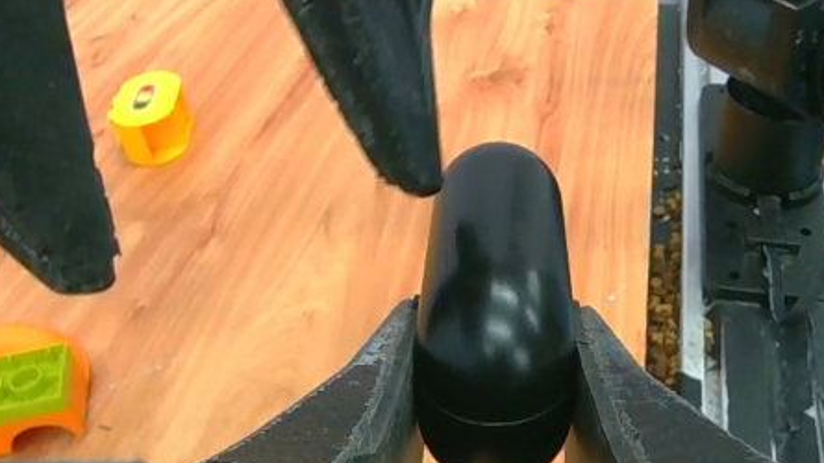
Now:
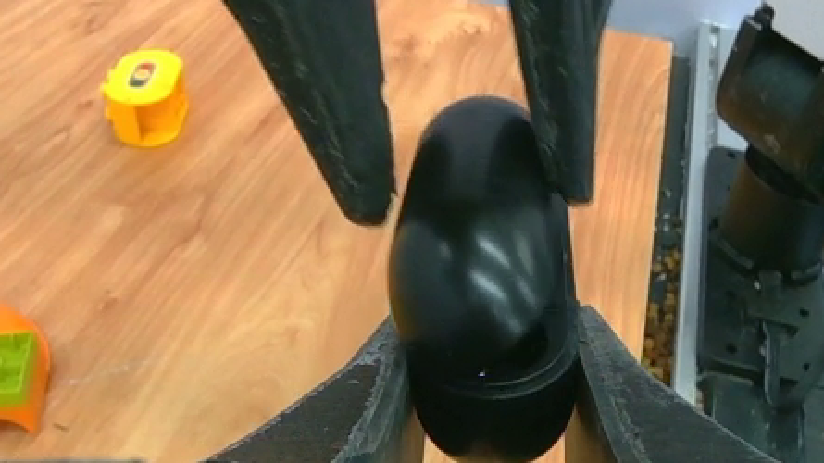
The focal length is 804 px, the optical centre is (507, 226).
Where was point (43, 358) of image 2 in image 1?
[81, 367]
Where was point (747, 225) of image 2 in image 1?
[739, 154]
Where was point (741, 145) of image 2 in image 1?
[724, 79]
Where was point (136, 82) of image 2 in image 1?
[138, 105]
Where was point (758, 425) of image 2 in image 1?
[768, 344]
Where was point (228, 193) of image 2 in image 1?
[238, 196]
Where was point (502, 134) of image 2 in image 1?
moved
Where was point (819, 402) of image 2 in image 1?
out of view
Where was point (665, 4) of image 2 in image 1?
out of view
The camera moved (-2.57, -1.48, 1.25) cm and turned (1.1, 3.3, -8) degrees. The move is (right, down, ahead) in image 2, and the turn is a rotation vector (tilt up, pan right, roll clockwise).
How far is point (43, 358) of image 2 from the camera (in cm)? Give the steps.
In image 1: (81, 367)
Lens distortion: small
With the camera's turn undone = (81, 367) rotated by (-1.1, -3.3, 8) degrees = (1, 322)
Disparity in x = 1 - 43 = -42 px
Pixels from centre = 1 - 507 = -506 px
Depth = (focal length * move right - pixels from centre * move ahead) / disparity = (804 * (-2.57) - (-506) * 1.25) / (-42) = (-2066.28 - (-632.5)) / (-42) = -1433.78 / (-42) = 34.1 cm
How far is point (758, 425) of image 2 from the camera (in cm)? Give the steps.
In image 1: (768, 344)
Lens distortion: small
With the camera's turn undone = (768, 344) rotated by (-1.1, -3.3, 8) degrees = (699, 389)
Disparity in x = 699 - 758 = -59 px
Pixels from centre = 699 - 507 = 192 px
Depth = (focal length * move right - pixels from centre * move ahead) / disparity = (804 * (-2.57) - 192 * 1.25) / (-59) = (-2066.28 - 240) / (-59) = -2306.28 / (-59) = 39.1 cm
